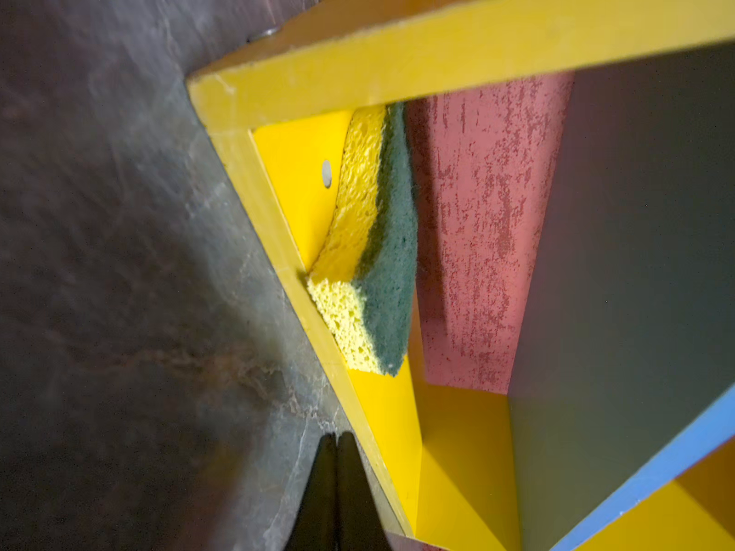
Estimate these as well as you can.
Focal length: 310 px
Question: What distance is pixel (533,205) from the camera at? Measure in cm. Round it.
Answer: 43

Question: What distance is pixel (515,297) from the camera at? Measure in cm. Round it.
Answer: 53

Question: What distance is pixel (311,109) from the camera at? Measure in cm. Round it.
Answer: 7

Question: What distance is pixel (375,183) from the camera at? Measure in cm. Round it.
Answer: 12

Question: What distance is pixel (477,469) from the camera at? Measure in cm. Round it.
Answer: 44

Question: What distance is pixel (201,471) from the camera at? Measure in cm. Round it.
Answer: 7

